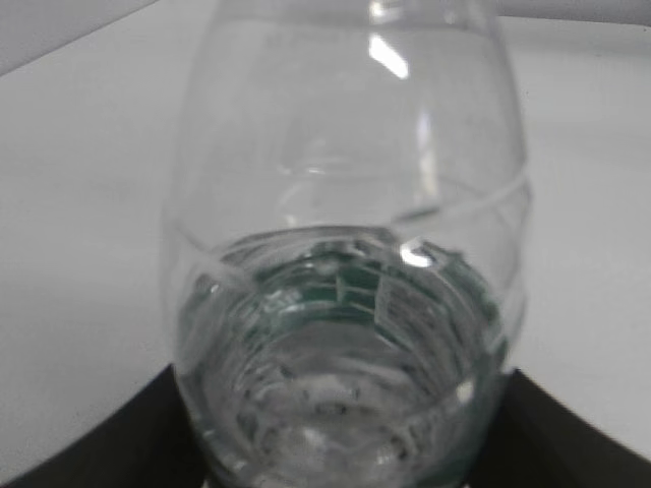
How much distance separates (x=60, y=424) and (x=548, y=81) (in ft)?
1.292

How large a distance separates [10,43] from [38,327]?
0.336m

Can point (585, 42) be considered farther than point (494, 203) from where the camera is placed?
Yes

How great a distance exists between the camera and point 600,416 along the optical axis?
0.568 feet

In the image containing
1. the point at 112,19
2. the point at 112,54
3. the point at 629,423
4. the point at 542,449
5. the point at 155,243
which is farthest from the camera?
the point at 112,19

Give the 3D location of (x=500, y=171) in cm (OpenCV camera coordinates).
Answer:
(10.5, -3.4, 30.1)

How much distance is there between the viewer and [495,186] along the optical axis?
0.289 metres

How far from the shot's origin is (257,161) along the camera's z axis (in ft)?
1.016

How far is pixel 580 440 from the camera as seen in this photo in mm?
76

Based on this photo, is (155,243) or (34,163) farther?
(34,163)

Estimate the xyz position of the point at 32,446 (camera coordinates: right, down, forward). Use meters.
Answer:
(-0.096, 0.072, 0.165)

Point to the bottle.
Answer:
(346, 255)

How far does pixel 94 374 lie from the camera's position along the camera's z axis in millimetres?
186

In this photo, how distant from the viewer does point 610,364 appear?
19.0cm

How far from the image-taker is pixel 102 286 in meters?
0.222

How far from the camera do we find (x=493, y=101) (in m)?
0.374

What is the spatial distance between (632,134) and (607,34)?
0.699 ft

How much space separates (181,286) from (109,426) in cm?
14.4
